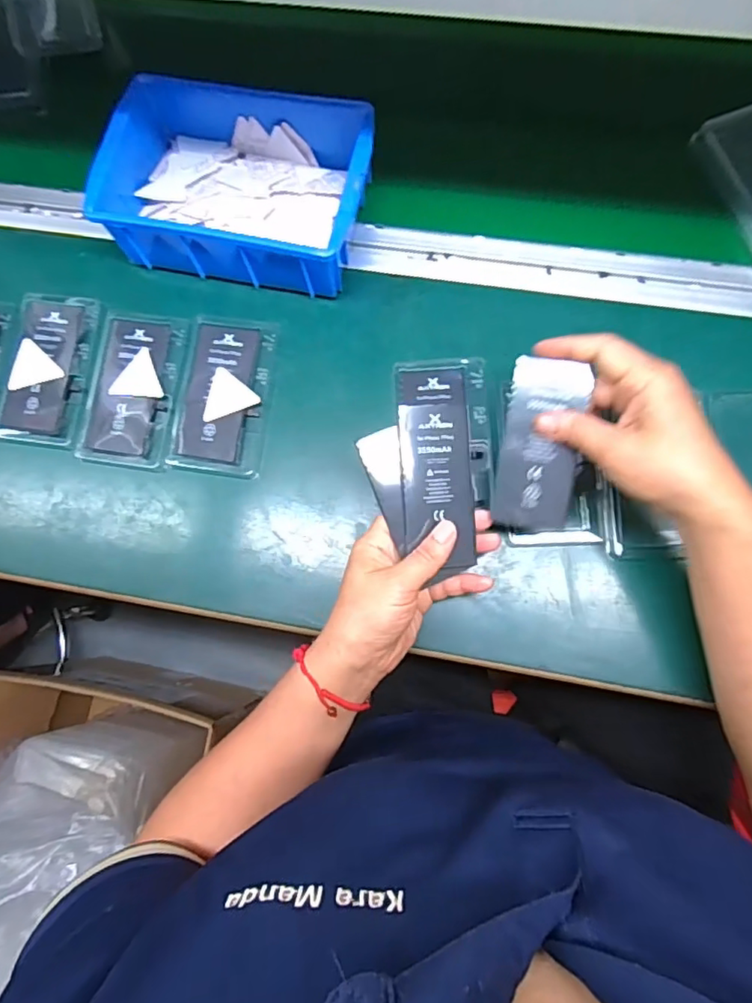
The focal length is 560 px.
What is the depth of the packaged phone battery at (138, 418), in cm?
45.6
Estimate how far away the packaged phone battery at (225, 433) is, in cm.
45.0
